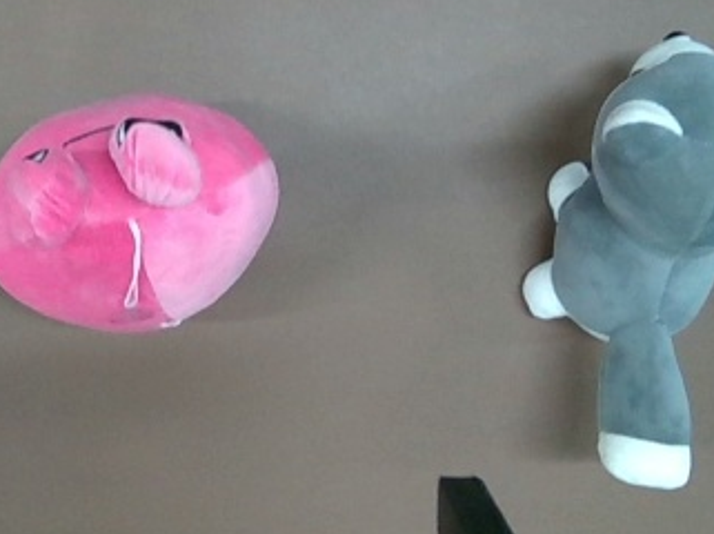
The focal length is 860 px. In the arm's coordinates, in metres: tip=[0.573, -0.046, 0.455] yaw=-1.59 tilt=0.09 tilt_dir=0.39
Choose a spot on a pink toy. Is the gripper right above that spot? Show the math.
Pink toy: at (130, 210)
Going straight down, the gripper lands at: (241, 261)
Gap right in the picture ≈ -0.057 m
Gap up in the picture ≈ 0.036 m
Picture right, in the arm's axes = (cos(yaw), sin(yaw)) = (cos(-1.59), sin(-1.59)) = (-0.019, -1.000)
Picture up, in the arm's axes = (-sin(yaw), cos(yaw)) = (1.000, -0.019)
Move = gap right × picture right + gap up × picture up = -0.057 × (-0.019, -1.000) + 0.036 × (1.000, -0.019) = (0.037, 0.056) m
New position = tip + move = (0.573, -0.046) + (0.037, 0.056) = (0.610, 0.010) m
Distance to move = √(0.037² + 0.056²) = 0.067 m
Lined up (within 0.02 m)? 0.067 ≥ 0.02, so no
